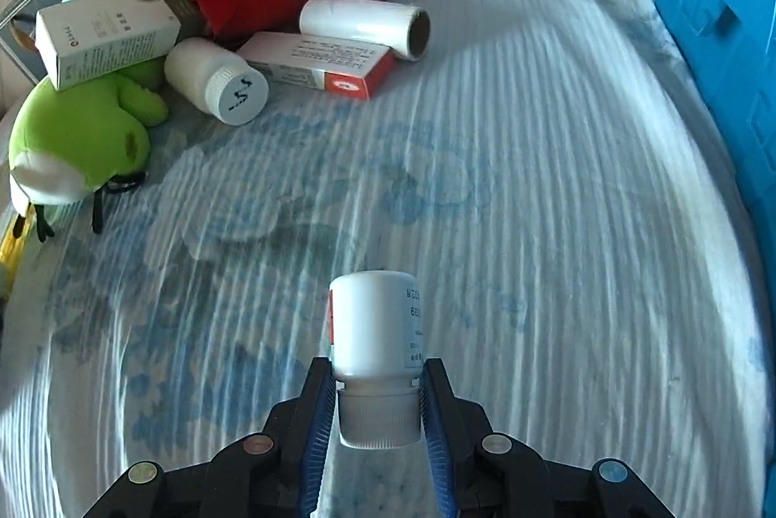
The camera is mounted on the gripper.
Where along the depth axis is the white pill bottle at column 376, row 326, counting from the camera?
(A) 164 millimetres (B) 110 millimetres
B
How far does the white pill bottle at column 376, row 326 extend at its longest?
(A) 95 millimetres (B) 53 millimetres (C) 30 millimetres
B
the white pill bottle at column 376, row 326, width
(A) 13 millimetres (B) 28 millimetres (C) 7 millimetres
B
